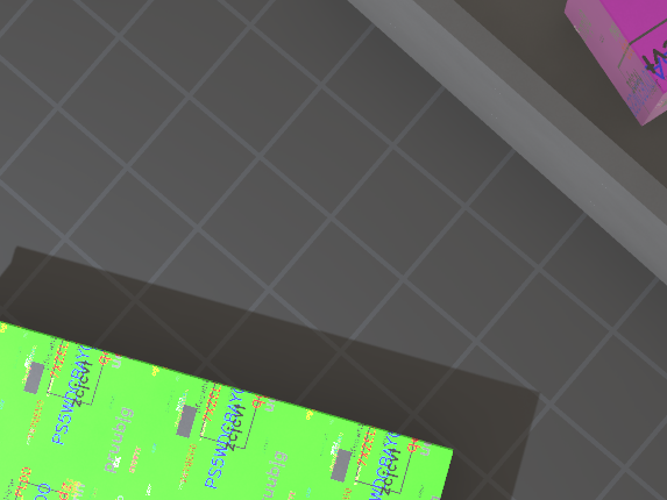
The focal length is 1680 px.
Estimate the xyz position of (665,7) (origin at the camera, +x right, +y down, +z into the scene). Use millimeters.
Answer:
(129, -94, 652)

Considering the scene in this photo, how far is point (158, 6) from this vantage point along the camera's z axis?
75.0 centimetres

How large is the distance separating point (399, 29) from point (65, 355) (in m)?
0.196

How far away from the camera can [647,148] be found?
725 mm

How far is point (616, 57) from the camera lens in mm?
689

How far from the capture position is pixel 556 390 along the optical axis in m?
0.722

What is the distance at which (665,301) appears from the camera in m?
0.722

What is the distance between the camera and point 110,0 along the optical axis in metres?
0.752

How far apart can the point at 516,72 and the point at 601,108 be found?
0.124 metres

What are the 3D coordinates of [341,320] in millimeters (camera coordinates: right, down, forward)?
(4, 31, 731)

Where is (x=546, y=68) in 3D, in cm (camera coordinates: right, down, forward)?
(9.3, -7.9, 73.2)

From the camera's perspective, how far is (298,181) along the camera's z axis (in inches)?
29.06

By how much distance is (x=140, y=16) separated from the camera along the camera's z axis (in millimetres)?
750

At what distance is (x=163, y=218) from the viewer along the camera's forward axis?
2.431 feet
